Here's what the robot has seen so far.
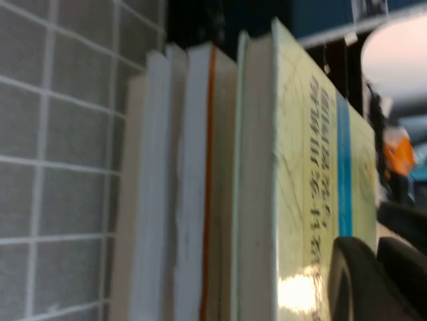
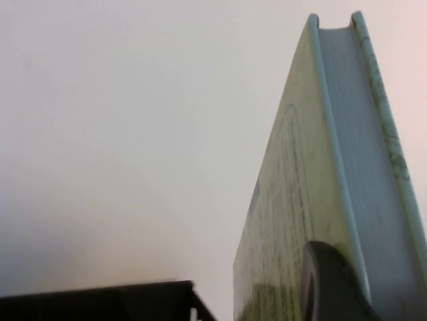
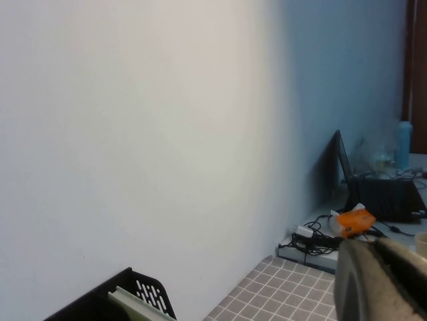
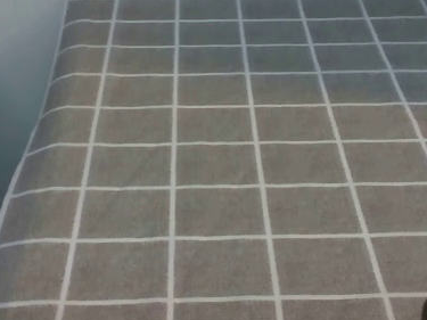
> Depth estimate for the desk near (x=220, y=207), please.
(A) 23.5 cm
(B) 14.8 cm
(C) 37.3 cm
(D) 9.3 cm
C
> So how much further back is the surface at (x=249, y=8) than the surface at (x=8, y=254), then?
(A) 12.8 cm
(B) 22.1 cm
B
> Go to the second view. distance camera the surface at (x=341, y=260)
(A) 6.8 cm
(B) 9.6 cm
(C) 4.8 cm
B
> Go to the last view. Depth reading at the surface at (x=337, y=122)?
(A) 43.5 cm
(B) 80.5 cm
A
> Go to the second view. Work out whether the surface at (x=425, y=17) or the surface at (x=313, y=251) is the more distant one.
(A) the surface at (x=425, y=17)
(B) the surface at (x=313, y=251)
A
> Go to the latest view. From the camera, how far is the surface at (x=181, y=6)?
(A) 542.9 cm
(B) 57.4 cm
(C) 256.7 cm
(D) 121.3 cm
B
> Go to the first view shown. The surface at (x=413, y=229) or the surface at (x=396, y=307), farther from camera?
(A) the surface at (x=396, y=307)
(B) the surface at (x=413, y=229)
B
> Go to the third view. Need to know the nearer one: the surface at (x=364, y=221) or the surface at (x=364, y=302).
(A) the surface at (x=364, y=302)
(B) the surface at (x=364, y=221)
A
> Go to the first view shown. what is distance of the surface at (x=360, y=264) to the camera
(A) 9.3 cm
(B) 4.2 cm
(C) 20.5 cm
A
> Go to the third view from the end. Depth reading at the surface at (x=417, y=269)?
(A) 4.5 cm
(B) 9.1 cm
B
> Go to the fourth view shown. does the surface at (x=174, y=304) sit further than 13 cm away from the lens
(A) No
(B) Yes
B
